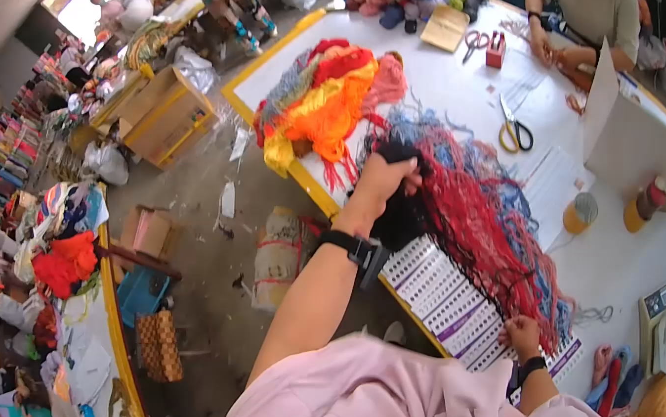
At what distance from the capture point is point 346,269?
1.270 ft

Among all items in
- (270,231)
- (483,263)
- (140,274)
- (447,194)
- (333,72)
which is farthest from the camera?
(140,274)

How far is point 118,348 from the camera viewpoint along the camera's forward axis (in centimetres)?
96.2

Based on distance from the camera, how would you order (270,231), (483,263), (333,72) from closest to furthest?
(483,263)
(333,72)
(270,231)

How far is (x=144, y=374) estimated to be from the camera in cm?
123.8

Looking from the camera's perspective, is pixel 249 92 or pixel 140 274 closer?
pixel 249 92

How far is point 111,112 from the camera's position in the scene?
91.10 inches

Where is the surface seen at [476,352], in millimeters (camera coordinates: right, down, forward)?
(354, 343, 609)

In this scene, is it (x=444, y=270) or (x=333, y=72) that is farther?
(x=333, y=72)

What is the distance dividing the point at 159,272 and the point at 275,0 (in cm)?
352.3

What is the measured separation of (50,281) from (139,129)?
140.0 centimetres

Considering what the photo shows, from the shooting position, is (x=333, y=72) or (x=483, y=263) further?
(x=333, y=72)

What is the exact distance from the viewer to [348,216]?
40.9cm

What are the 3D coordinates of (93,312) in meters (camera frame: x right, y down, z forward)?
(-1.154, 0.559, 1.103)

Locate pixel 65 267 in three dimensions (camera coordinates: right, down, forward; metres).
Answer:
(-1.466, 0.375, 1.191)

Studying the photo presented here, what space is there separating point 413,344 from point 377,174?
1.130m

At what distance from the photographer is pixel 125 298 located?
67.03 inches

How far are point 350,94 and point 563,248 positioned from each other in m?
0.809

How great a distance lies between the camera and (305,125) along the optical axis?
93.6 cm

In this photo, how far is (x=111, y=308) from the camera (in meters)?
1.074

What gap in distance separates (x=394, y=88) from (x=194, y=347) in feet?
5.794

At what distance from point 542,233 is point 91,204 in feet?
6.598

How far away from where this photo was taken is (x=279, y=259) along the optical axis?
3.705ft
